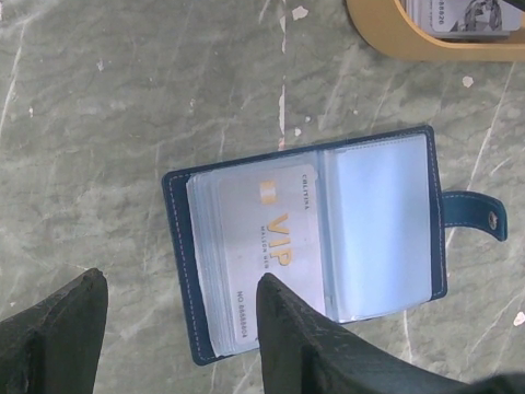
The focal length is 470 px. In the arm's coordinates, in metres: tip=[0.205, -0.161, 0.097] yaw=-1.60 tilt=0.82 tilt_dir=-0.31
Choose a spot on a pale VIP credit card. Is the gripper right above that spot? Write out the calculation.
Pale VIP credit card: at (270, 220)
Going straight down, the gripper lands at: (136, 237)
Error right in the image ≈ 0.065 m
Error up in the image ≈ 0.009 m
Image right, in the arm's axes = (cos(yaw), sin(yaw)) = (cos(-1.60), sin(-1.60)) = (-0.029, -1.000)
Image up, in the arm's axes = (-sin(yaw), cos(yaw)) = (1.000, -0.029)
Move = error right · image right + error up · image up = 0.065 · (-0.029, -1.000) + 0.009 · (1.000, -0.029) = (0.007, -0.065) m
Target = tip + move = (0.205, -0.161) + (0.007, -0.065) = (0.212, -0.226) m
Distance to move = √(0.007² + (-0.065)²) = 0.065 m
Lined up (within 0.02 m)? 0.065 ≥ 0.02, so no
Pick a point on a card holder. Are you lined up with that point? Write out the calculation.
Card holder: at (389, 215)
Going straight down, the gripper lands at: (136, 237)
Error right in the image ≈ 0.135 m
Error up in the image ≈ 0.011 m
Image right, in the arm's axes = (cos(yaw), sin(yaw)) = (cos(-1.60), sin(-1.60)) = (-0.029, -1.000)
Image up, in the arm's axes = (-sin(yaw), cos(yaw)) = (1.000, -0.029)
Move = error right · image right + error up · image up = 0.135 · (-0.029, -1.000) + 0.011 · (1.000, -0.029) = (0.007, -0.135) m
Target = tip + move = (0.205, -0.161) + (0.007, -0.135) = (0.212, -0.296) m
Distance to move = √(0.007² + (-0.135)²) = 0.135 m
Lined up (within 0.02 m)? 0.135 ≥ 0.02, so no
